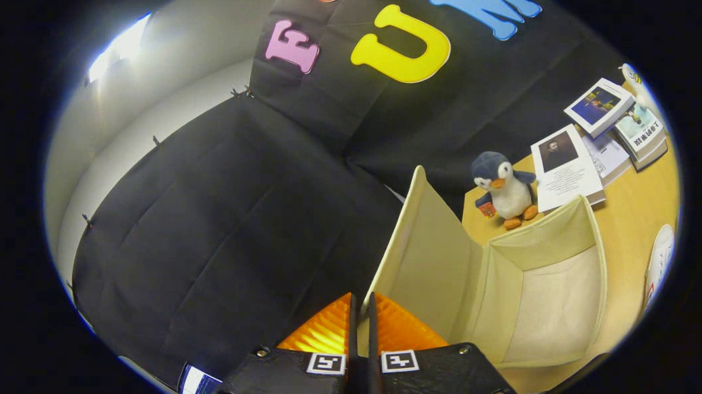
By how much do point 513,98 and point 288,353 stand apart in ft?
2.887

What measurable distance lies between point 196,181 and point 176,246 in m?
0.298

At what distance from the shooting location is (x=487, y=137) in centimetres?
69.5

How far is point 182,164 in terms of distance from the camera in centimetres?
70.6

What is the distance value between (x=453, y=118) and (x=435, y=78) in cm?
19.0

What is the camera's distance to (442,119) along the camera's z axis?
0.739 m

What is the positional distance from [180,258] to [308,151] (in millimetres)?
760

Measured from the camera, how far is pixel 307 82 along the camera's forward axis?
85.6cm

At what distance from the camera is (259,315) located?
60.0 centimetres

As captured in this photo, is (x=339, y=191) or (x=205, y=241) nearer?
(x=205, y=241)

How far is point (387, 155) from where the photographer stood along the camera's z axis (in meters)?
0.995

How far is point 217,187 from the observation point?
2.436ft

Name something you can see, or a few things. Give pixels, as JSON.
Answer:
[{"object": "open box", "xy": [555, 334]}]

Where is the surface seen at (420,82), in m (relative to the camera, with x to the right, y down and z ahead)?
(0.243, -0.483, 0.664)

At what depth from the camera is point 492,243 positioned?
0.324 meters

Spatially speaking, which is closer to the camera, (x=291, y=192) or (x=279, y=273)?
(x=279, y=273)

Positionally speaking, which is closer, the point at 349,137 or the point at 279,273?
the point at 279,273

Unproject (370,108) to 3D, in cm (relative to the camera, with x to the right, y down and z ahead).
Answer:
(7.9, -42.6, 84.3)
